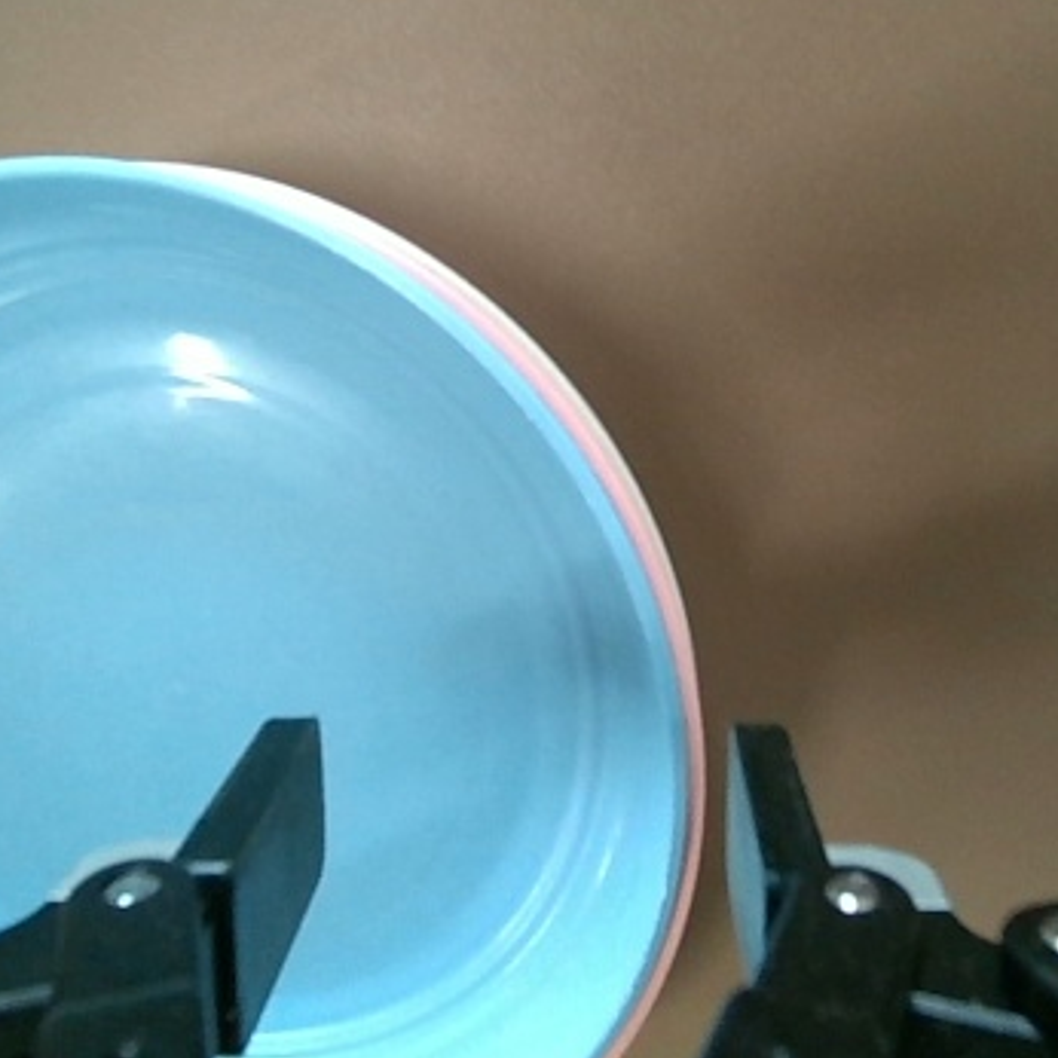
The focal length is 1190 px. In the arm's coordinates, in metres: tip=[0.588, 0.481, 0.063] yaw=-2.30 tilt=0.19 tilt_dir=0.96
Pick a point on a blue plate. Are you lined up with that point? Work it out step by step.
Blue plate: at (62, 472)
Going straight down, the gripper lands at: (596, 655)
Error right in the image ~ -0.106 m
Error up in the image ~ 0.029 m
Image right, in the arm's axes = (cos(yaw), sin(yaw)) = (cos(-2.30), sin(-2.30)) = (-0.666, -0.746)
Image up, in the arm's axes = (-sin(yaw), cos(yaw)) = (0.746, -0.666)
Move = error right * image right + error up * image up = -0.106 * (-0.666, -0.746) + 0.029 * (0.746, -0.666) = (0.092, 0.060) m
Target = tip + move = (0.588, 0.481) + (0.092, 0.060) = (0.680, 0.541) m
Distance to move = sqrt(0.092**2 + 0.060**2) = 0.110 m
Lined up (within 0.02 m)? 0.110 >= 0.02, so no
